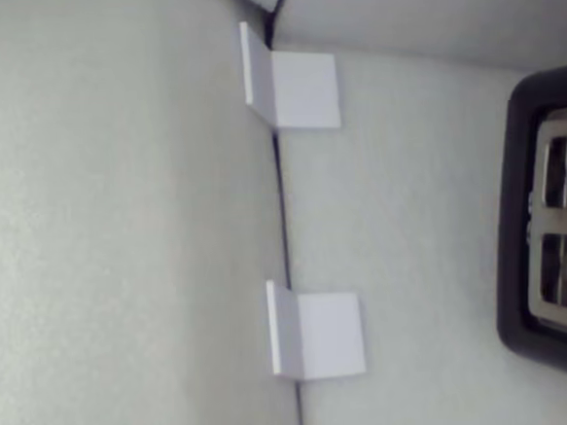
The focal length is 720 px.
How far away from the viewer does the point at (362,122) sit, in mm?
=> 709
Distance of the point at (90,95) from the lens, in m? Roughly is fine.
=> 0.49
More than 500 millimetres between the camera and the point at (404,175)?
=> Yes.
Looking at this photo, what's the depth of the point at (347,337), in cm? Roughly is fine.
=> 64
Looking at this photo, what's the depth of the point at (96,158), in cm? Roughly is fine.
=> 48
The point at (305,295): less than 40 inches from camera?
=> Yes.
